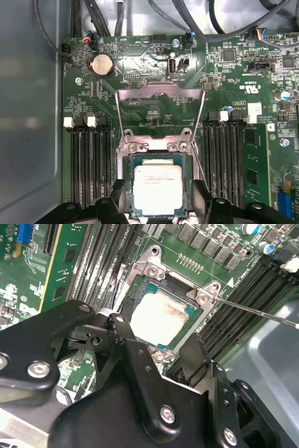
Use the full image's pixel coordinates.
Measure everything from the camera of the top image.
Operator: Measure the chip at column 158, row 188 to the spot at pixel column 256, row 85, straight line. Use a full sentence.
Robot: The vector from the chip at column 158, row 188 to the spot at pixel column 256, row 85 has a length of 13.5 centimeters.
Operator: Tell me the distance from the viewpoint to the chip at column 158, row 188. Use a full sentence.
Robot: Relative to the camera, the chip at column 158, row 188 sits at a depth of 16.4 centimeters.
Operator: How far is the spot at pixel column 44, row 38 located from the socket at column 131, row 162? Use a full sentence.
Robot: Between the spot at pixel column 44, row 38 and the socket at column 131, row 162, the distance is 13.0 centimeters.
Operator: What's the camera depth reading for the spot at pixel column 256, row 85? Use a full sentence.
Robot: In this image, the depth of the spot at pixel column 256, row 85 is roughly 17.8 centimeters.
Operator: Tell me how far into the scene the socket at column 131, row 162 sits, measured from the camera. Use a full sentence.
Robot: The range from the camera to the socket at column 131, row 162 is 16.9 centimeters.
